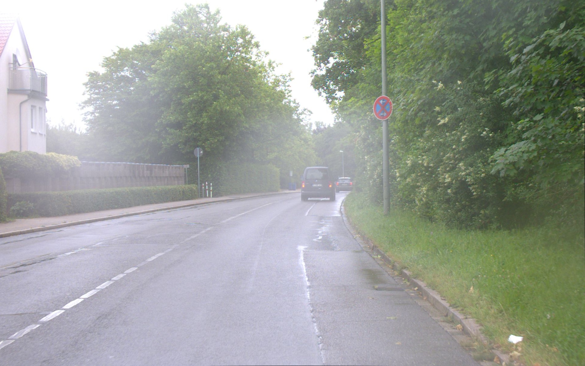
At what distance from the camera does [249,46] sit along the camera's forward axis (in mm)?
74177

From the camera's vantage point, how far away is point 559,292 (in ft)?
31.8

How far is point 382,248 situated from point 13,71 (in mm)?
36025

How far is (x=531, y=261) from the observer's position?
41.1 feet

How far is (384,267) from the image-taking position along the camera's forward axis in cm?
1600

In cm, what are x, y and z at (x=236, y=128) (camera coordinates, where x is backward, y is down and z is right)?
(-7287, -353, -374)

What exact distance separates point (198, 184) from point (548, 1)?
4941cm

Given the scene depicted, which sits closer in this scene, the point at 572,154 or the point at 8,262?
the point at 572,154

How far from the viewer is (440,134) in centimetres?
2207

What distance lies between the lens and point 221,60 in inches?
2945

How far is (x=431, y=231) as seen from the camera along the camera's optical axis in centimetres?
1902

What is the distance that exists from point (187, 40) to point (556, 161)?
6161 centimetres

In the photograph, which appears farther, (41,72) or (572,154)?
(41,72)

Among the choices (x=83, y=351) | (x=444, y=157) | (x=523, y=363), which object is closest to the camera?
(x=523, y=363)

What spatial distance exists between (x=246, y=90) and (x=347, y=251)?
54.8 metres

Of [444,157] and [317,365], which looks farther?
[444,157]

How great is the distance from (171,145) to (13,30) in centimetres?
2422

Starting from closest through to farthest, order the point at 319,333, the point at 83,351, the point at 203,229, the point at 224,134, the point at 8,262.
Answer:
the point at 83,351
the point at 319,333
the point at 8,262
the point at 203,229
the point at 224,134

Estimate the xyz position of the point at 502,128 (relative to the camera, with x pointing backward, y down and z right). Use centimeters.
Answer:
(-1838, -88, 373)

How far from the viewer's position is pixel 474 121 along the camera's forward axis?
18.2 metres

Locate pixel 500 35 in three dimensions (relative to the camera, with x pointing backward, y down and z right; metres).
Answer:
(-17.60, -2.40, 3.54)

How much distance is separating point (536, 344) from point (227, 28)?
68.3m

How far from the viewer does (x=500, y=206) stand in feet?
60.0
